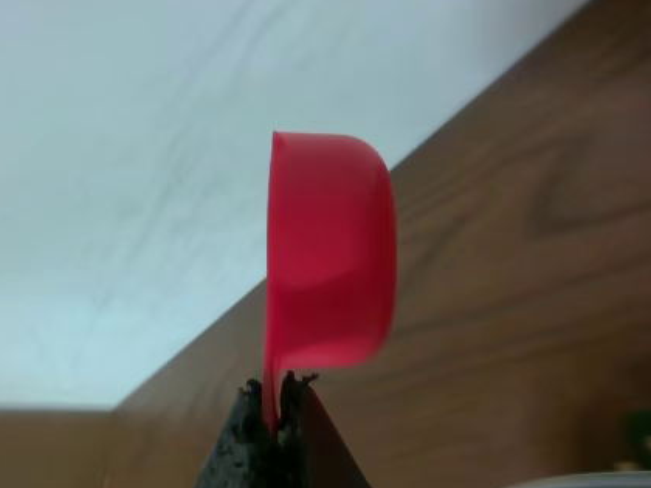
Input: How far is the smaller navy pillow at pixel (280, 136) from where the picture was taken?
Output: smaller navy pillow not found
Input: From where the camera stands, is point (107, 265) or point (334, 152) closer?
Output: point (334, 152)
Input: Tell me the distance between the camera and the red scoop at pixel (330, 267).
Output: 94mm
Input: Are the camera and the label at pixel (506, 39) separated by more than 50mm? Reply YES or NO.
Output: can't see any label
